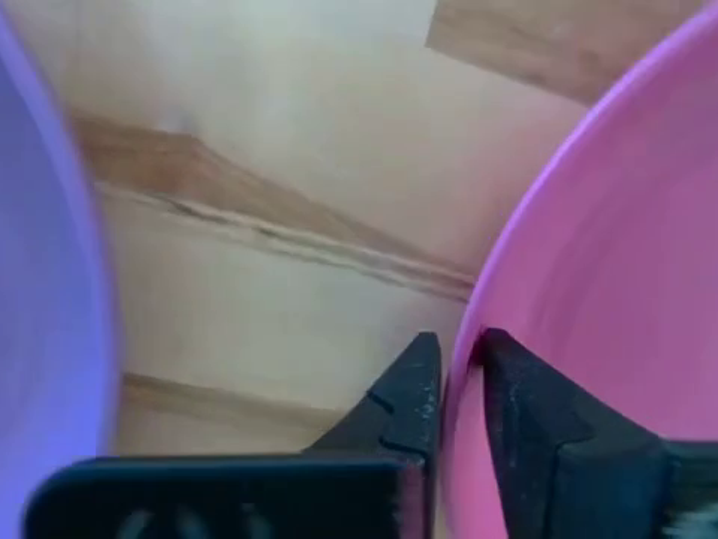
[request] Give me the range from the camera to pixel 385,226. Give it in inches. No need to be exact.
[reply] 4 inches.
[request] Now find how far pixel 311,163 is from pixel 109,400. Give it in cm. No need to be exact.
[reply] 7 centimetres.
